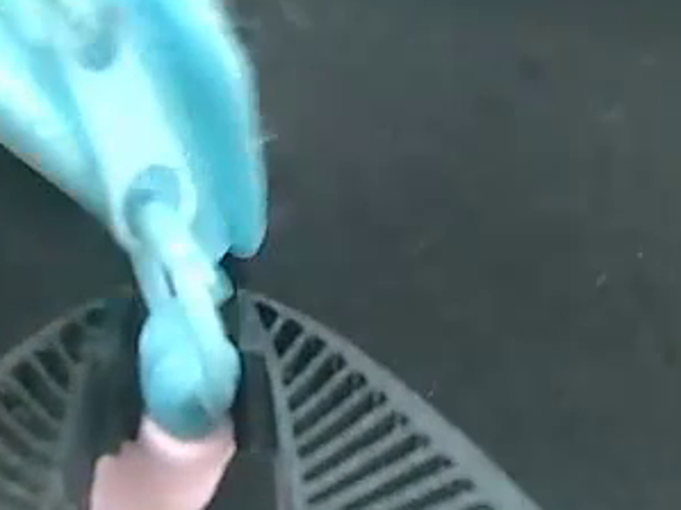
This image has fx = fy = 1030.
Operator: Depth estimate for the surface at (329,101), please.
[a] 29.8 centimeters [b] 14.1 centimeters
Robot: [a]
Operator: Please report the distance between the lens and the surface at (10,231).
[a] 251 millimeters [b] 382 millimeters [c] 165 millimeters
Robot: [a]
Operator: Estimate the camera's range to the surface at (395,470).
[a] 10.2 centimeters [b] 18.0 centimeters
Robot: [a]
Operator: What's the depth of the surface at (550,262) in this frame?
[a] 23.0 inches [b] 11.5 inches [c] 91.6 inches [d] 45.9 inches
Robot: [b]
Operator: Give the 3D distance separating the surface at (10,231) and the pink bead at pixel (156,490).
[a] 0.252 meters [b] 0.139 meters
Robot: [b]
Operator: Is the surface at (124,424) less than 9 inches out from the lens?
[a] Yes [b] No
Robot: [a]
